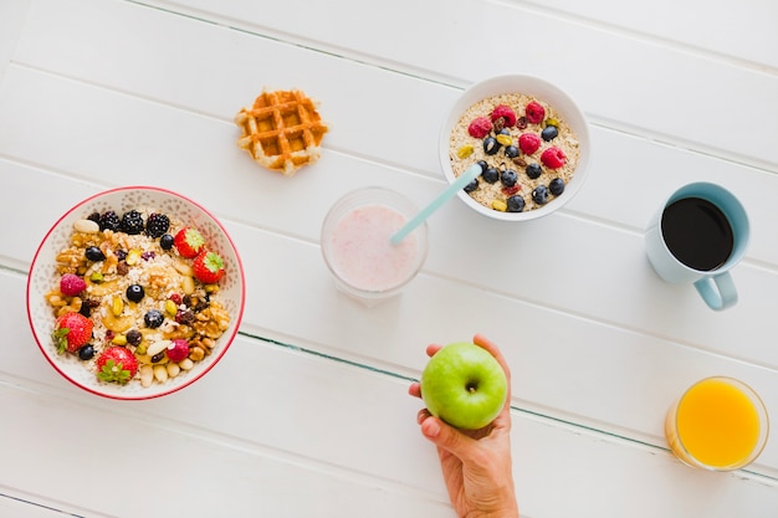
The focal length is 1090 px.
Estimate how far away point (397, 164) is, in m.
1.007
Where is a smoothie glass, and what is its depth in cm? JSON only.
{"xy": [372, 244], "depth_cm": 95.7}
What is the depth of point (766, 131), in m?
1.025
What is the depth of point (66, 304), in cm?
93.4
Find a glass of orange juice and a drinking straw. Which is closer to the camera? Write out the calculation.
Glass of orange juice: pixel (717, 425), depth ≈ 98.5 cm
Drinking straw: pixel (436, 203), depth ≈ 89.5 cm
Compare the depths: 89.5 < 98.5
Closer: drinking straw
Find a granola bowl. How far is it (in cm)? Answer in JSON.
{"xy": [134, 293], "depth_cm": 92.9}
